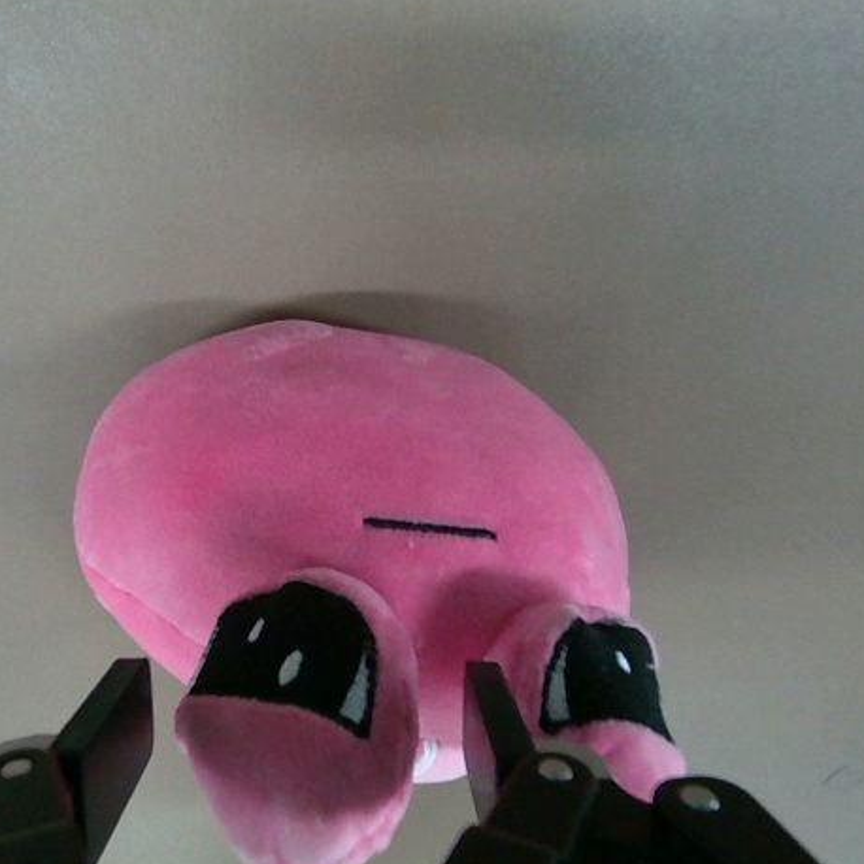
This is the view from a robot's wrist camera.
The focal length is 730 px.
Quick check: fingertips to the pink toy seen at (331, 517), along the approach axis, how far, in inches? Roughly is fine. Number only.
1
